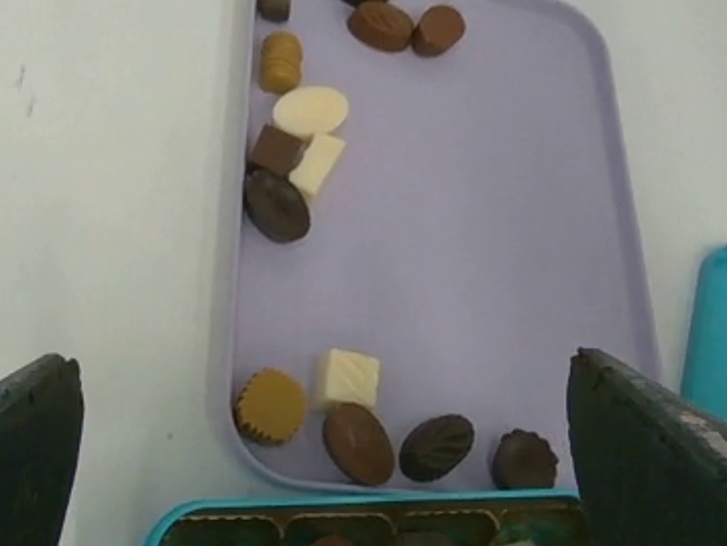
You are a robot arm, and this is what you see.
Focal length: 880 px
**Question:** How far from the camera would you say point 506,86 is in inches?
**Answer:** 19.8 in

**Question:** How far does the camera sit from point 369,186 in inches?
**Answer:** 17.3 in

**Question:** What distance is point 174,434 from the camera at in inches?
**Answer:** 14.0 in

